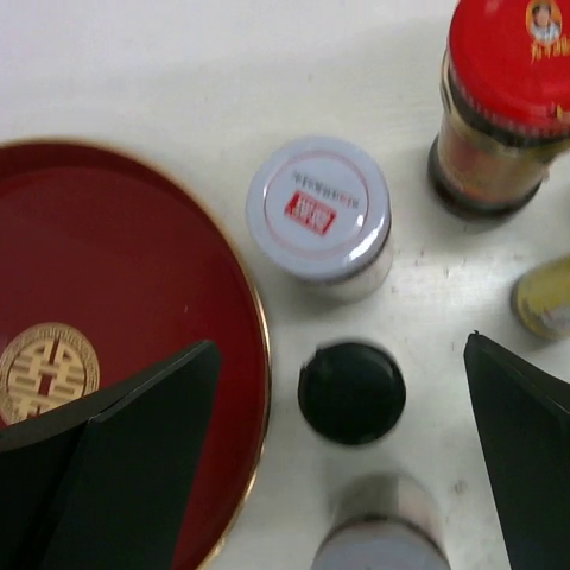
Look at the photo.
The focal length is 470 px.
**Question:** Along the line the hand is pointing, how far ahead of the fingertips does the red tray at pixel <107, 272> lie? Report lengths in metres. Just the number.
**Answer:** 0.120

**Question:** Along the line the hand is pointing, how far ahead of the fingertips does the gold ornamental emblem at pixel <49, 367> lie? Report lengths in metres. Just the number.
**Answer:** 0.070

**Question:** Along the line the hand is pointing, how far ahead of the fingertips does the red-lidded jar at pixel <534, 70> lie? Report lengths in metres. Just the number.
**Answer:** 0.073

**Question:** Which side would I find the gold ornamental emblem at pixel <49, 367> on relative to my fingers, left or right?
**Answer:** left

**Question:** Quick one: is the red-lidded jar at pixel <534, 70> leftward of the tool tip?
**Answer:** no

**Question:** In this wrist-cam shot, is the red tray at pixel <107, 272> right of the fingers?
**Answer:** no

